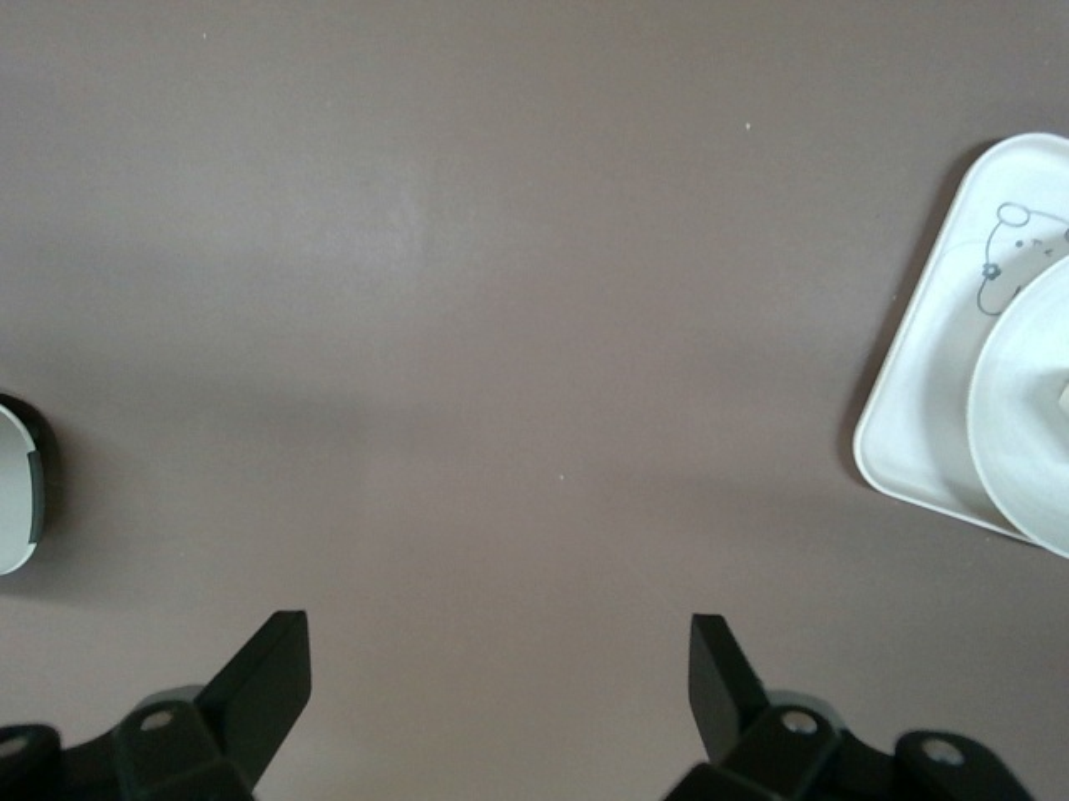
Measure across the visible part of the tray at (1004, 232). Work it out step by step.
Physical size ≈ 21.4 cm
Opposite edges: (937, 509), (990, 150)
Size in pixels = √((990 − 937)² + (509 − 150)²) = 363 px
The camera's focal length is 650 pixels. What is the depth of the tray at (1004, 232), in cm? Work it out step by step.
Depth = focal length × physical size / size in pixels = 650 × 21.4 / 363 = 38.3 cm
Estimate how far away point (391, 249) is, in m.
0.418
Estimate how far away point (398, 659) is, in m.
0.470
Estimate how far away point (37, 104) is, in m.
0.425
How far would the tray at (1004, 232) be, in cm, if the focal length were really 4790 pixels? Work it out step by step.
Depth = focal length × physical size / size in pixels = 4790 × 21.4 / 363 = 282.4 cm
